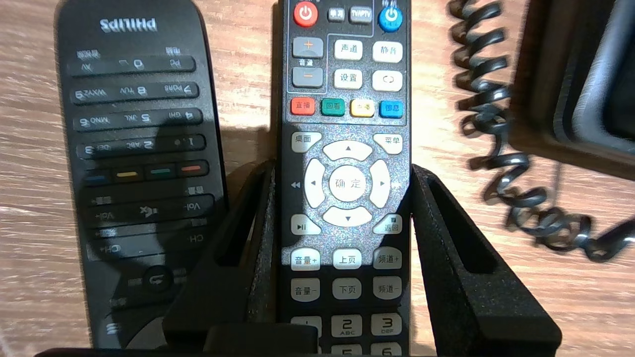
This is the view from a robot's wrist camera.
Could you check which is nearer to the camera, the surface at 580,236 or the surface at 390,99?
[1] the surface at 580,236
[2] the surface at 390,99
2
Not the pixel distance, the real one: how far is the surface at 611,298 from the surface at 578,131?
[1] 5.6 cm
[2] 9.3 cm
2
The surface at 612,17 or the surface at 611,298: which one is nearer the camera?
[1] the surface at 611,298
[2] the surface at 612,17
2
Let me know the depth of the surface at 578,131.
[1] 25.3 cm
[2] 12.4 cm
2
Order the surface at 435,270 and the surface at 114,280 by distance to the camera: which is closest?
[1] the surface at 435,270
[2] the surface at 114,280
1
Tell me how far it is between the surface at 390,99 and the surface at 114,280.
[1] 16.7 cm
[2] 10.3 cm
2
